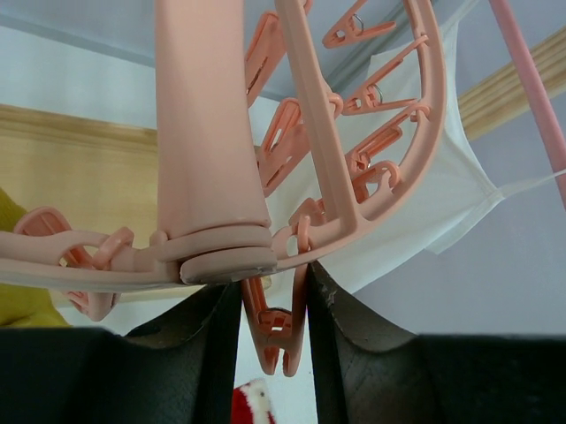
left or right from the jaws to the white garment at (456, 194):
right
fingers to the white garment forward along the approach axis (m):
0.115
